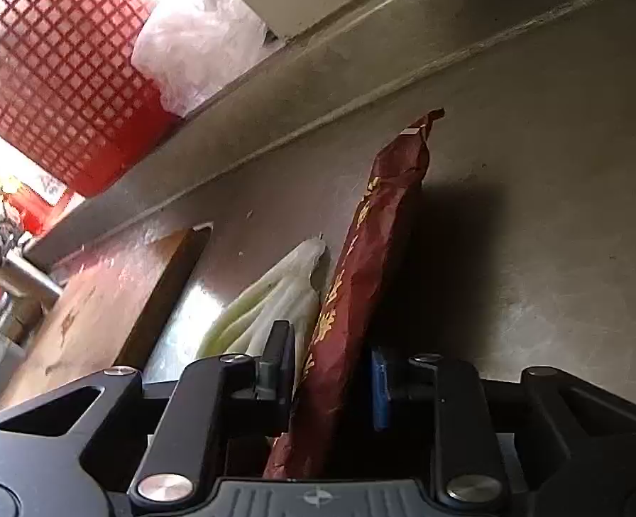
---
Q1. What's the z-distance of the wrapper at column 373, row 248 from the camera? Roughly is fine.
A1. Approx. 13 cm.

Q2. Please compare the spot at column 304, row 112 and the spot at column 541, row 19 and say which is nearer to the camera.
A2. The spot at column 541, row 19.

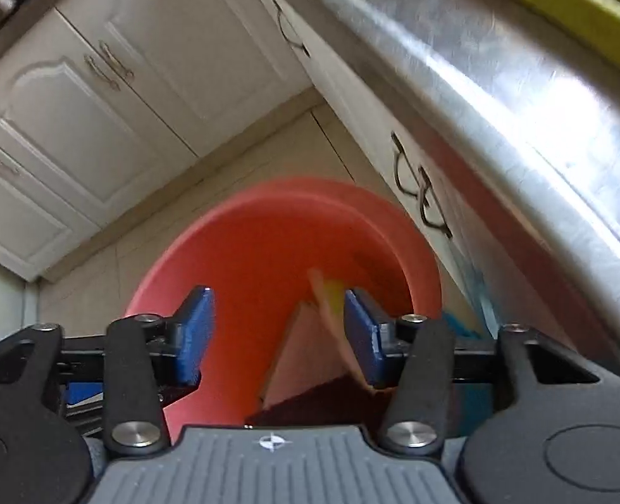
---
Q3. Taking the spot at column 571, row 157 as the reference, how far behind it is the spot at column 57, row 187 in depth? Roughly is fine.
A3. Approx. 110 cm.

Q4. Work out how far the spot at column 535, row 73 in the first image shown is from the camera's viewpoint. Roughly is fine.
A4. Approx. 19 cm.

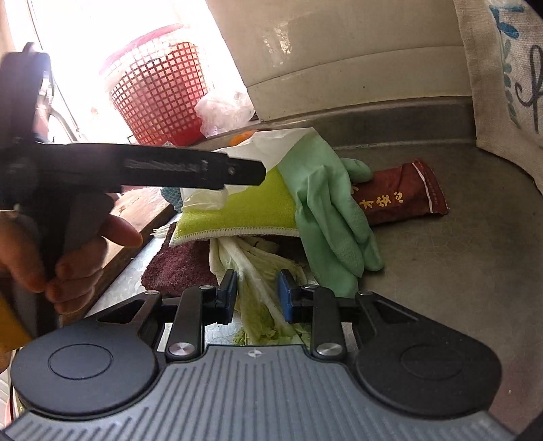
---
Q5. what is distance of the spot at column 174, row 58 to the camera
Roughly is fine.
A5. Approx. 33 cm.

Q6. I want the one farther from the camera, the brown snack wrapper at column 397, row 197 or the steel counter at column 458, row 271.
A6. The brown snack wrapper.

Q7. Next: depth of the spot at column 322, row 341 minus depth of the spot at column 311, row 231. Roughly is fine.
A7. Approx. -8 cm.

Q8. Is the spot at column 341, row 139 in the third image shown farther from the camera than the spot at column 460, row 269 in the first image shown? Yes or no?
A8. Yes.

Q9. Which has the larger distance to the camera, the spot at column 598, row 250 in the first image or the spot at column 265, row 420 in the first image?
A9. The spot at column 598, row 250 in the first image.

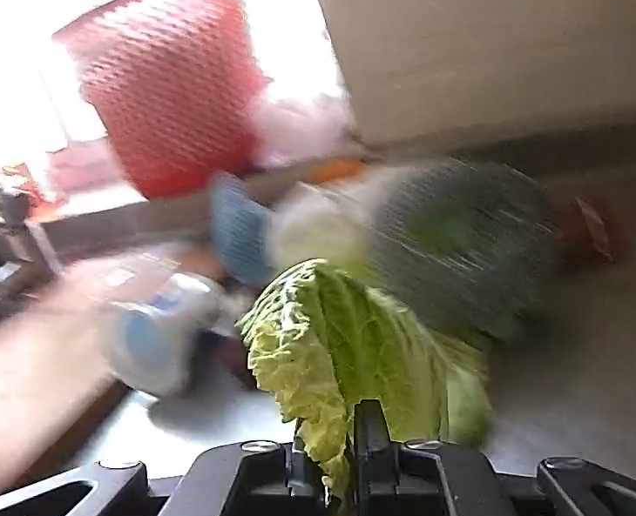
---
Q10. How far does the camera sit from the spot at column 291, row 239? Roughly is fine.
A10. Approx. 43 cm.

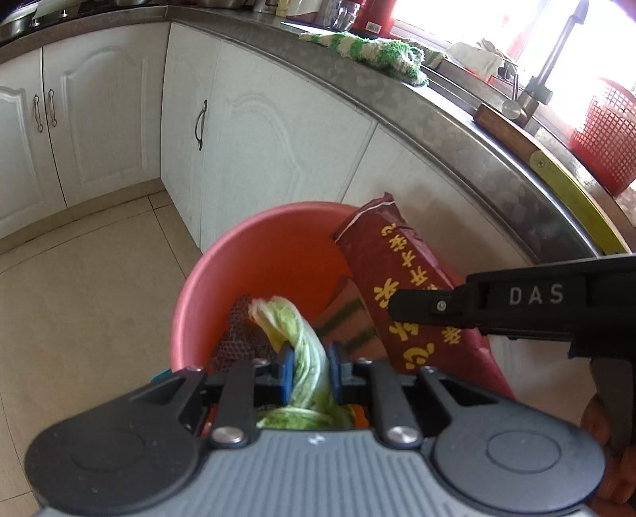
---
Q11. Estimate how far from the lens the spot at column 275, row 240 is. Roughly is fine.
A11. Approx. 20 cm.

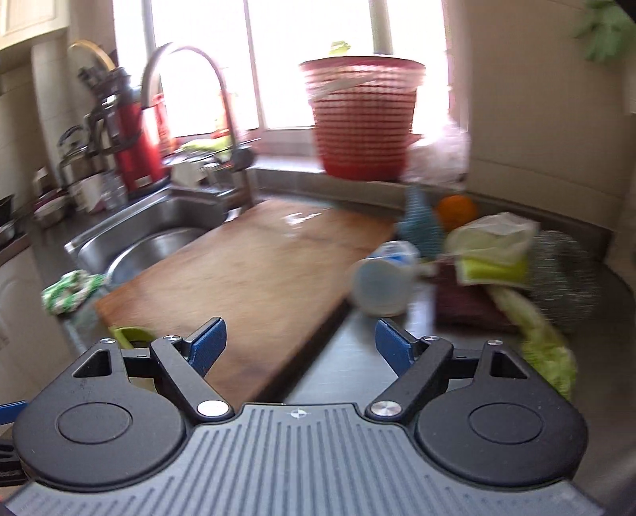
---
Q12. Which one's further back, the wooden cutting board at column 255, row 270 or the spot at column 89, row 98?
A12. The spot at column 89, row 98.

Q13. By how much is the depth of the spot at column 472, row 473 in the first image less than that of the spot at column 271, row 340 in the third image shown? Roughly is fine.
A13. 5 cm.

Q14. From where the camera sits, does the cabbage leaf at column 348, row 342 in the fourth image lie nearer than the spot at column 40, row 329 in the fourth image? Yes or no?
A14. Yes.

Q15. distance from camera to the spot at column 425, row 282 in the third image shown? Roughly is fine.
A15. Approx. 11 cm.

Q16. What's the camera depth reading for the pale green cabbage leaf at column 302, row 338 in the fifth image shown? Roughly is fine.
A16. Approx. 13 cm.

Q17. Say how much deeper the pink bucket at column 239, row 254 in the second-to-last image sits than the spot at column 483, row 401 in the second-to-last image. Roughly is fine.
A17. Approx. 11 cm.

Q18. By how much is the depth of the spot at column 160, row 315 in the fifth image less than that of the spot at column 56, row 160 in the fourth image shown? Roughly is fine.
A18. 21 cm.

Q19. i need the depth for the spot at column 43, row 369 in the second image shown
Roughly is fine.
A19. Approx. 7 cm.

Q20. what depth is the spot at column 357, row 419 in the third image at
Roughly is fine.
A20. Approx. 3 cm.

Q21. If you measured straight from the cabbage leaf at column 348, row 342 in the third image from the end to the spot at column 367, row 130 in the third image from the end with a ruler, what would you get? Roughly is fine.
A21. Approx. 43 cm.

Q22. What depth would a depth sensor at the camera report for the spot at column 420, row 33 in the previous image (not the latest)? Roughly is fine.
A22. Approx. 63 cm.

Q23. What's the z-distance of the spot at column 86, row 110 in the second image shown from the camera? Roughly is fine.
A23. Approx. 106 cm.

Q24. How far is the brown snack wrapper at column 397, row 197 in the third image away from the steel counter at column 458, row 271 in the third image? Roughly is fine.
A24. Approx. 7 cm.

